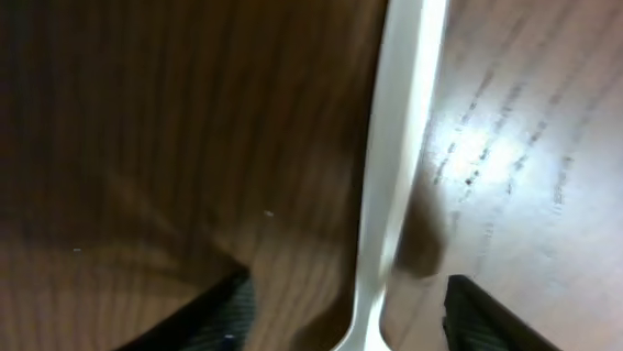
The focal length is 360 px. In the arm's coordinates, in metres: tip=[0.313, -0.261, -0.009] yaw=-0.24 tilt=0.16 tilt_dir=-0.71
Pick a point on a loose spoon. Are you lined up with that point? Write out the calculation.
Loose spoon: at (405, 105)
Spot straight below the gripper: (344, 288)
Error right in the image ≈ 0.012 m
Error up in the image ≈ 0.052 m
Image right, in the arm's axes = (cos(yaw), sin(yaw)) = (cos(-0.24), sin(-0.24)) = (0.971, -0.238)
Image up, in the arm's axes = (-sin(yaw), cos(yaw)) = (0.238, 0.971)
Move = error right * image right + error up * image up = 0.012 * (0.971, -0.238) + 0.052 * (0.238, 0.971) = (0.024, 0.048) m
Target = tip + move = (0.313, -0.261) + (0.024, 0.048) = (0.337, -0.213) m
Length of the move = sqrt(0.024^2 + 0.048^2) = 0.054 m
Lined up (within 0.02 m)? 0.054 >= 0.02, so no
